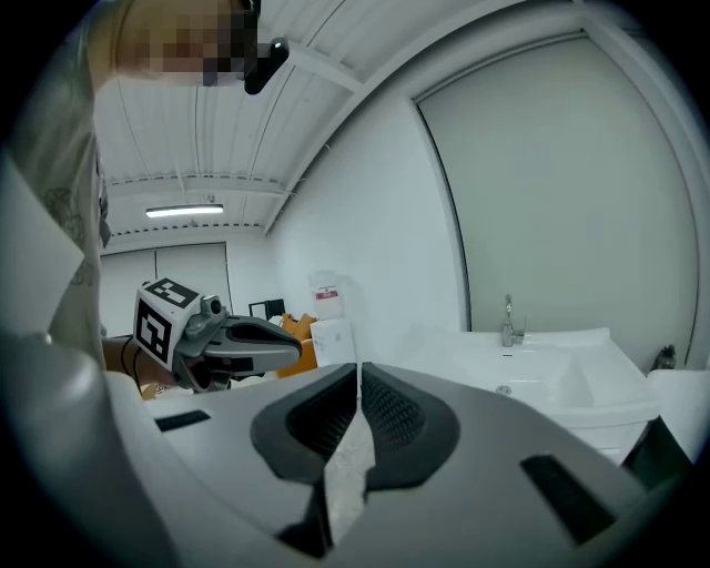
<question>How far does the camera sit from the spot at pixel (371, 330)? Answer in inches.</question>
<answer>Measured from the camera, the spot at pixel (371, 330) is 54.6 inches away.</answer>
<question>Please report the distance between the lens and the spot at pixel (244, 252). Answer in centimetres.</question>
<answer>The distance from the camera to the spot at pixel (244, 252) is 353.5 centimetres.</answer>
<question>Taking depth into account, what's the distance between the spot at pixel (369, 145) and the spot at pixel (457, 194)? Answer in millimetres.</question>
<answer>Measured in 3D, the distance from the spot at pixel (369, 145) to the spot at pixel (457, 194) is 820 millimetres.</answer>
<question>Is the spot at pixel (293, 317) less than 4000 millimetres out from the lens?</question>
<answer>Yes</answer>
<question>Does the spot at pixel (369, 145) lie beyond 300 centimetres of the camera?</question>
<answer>No</answer>
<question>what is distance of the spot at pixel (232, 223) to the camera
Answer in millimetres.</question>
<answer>The spot at pixel (232, 223) lies at roughly 3276 millimetres from the camera.</answer>
